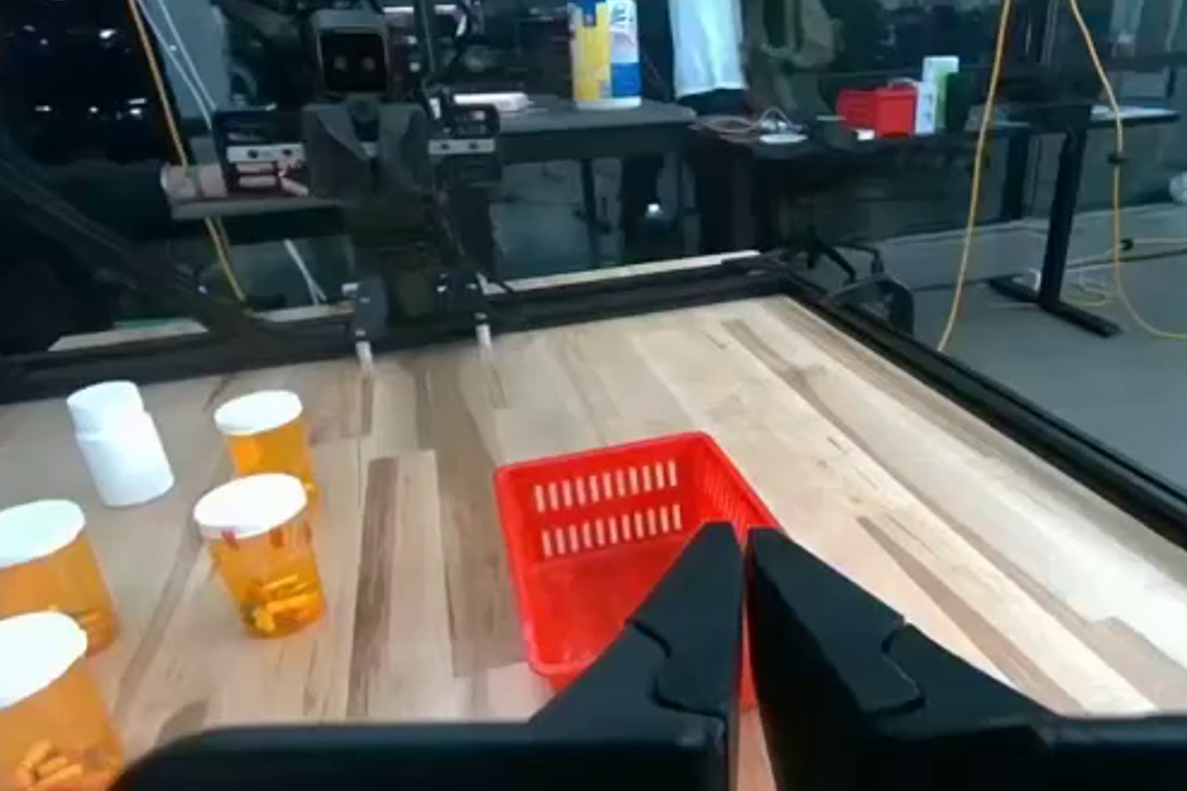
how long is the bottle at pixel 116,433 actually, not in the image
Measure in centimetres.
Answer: Approximately 7.4 centimetres
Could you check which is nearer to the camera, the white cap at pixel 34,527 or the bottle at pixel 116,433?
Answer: The white cap
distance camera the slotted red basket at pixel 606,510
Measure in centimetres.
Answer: Approximately 40.6 centimetres
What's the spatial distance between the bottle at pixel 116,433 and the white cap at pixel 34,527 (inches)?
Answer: Approximately 5.5 inches
